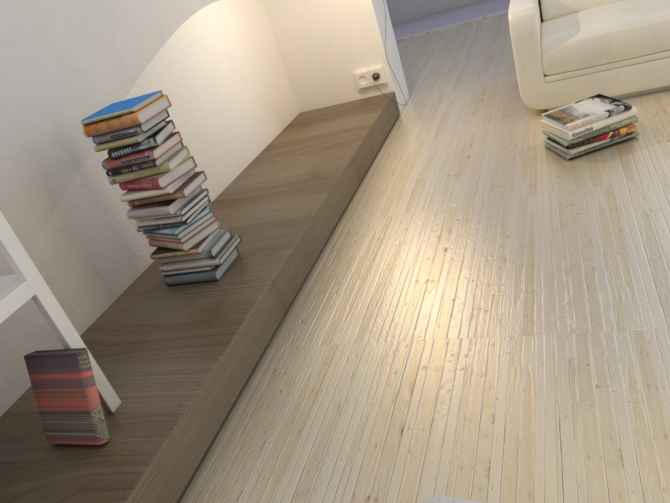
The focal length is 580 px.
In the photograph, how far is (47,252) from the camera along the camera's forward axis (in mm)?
2067

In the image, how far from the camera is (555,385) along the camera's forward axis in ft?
4.86

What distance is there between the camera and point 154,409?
1.63 metres

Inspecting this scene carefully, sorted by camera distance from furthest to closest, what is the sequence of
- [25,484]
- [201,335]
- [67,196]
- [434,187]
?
1. [434,187]
2. [67,196]
3. [201,335]
4. [25,484]

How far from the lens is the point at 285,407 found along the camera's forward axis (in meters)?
1.72

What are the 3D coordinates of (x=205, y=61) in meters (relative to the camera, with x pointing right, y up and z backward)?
(-0.70, 1.02, -3.11)

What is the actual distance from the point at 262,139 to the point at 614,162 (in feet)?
6.63

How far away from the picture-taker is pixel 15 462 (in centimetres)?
161

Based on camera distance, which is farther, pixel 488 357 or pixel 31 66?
pixel 31 66

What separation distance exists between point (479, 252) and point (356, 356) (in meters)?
0.65

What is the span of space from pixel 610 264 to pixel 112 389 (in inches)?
61.7

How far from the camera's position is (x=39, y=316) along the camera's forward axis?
2.01 meters

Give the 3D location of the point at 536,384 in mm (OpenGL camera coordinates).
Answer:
(524, -344, -1505)

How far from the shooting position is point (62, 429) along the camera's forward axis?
158cm

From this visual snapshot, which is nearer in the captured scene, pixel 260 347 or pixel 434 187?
pixel 260 347

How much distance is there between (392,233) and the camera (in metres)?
2.47

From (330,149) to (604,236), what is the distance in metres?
1.62

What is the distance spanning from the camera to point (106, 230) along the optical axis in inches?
91.9

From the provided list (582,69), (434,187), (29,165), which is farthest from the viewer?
(582,69)

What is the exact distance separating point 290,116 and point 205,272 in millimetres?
2053

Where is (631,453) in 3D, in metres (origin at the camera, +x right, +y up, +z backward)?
(0.64, -0.44, -1.25)

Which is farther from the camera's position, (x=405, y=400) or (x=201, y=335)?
(x=201, y=335)

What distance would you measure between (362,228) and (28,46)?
4.83 feet
